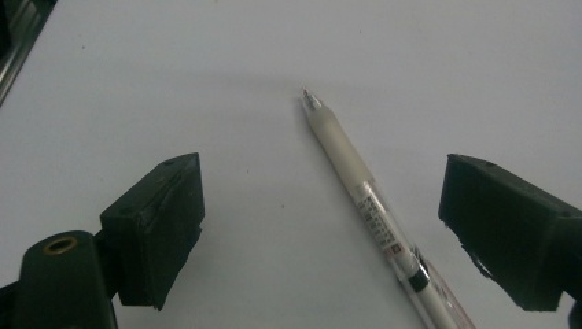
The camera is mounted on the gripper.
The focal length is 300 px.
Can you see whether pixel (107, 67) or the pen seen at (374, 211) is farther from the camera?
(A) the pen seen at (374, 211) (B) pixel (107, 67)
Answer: B
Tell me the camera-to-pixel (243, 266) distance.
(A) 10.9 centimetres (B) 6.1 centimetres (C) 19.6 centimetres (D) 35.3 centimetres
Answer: A
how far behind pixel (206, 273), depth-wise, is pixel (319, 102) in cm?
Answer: 3.3 centimetres.
